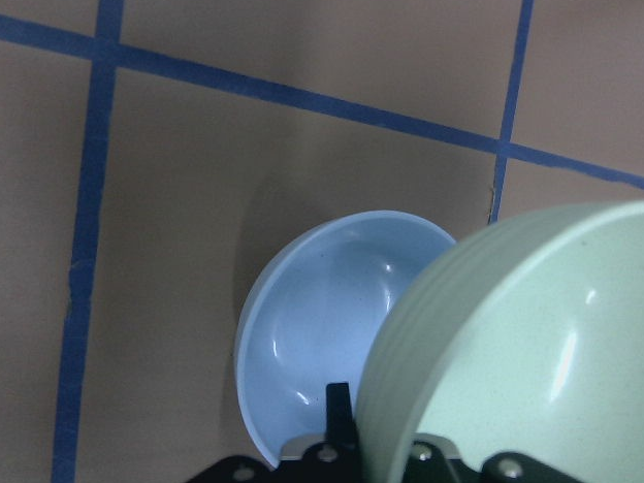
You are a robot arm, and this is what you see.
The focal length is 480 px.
Operator: Order the blue bowl at 320,334 and the green bowl at 526,345 by distance to the camera: which is closest?
Robot: the green bowl
Operator: Which is nearer in depth, the surface at 182,409 or the surface at 630,169?
Robot: the surface at 182,409
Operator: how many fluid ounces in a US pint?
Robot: There are 16 US fluid ounces in a US pint.
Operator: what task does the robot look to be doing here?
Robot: Probably stacking or moving bowls
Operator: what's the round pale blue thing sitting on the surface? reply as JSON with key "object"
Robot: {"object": "bowl"}
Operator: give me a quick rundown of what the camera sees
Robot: A pale green bowl is close to the camera on the right, partly covering a light blue bowl on a brownish surface. Dark blue lines cross the surface in a grid. Black gripper parts with visible screws show along the bottom edge.
